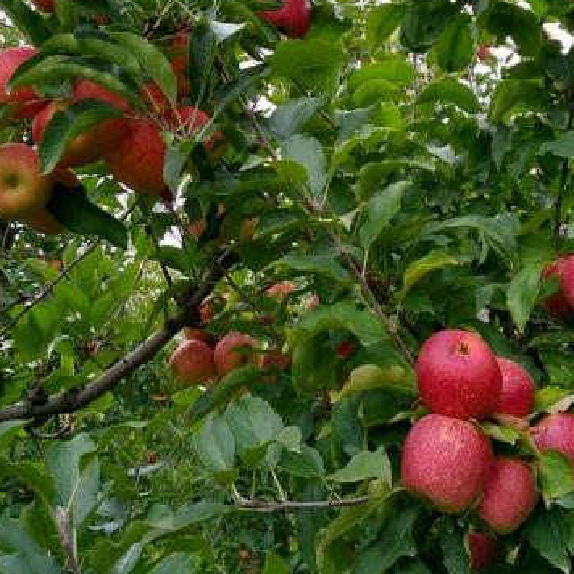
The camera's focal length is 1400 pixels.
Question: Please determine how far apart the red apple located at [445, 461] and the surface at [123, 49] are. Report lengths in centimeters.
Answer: They're about 36.2 cm apart.

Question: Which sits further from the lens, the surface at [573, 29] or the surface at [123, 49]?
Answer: the surface at [573, 29]

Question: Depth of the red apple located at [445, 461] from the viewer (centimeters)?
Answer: Close to 91.8 cm.

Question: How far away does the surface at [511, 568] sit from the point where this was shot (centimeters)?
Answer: 104.1 cm, roughly.

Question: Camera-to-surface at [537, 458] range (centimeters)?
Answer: Roughly 95.0 cm.

